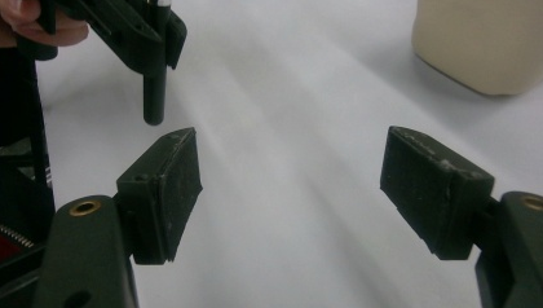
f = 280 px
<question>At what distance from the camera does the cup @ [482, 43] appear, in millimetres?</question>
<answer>152 mm</answer>
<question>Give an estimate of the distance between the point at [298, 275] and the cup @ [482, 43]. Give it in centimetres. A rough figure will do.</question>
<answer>16 cm</answer>
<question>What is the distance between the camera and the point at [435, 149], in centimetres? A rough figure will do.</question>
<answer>8 cm</answer>
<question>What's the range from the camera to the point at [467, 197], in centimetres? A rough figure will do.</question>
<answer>7 cm</answer>
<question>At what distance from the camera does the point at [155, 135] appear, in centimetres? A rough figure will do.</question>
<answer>24 cm</answer>
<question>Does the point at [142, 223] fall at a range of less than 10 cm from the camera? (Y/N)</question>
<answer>Y</answer>
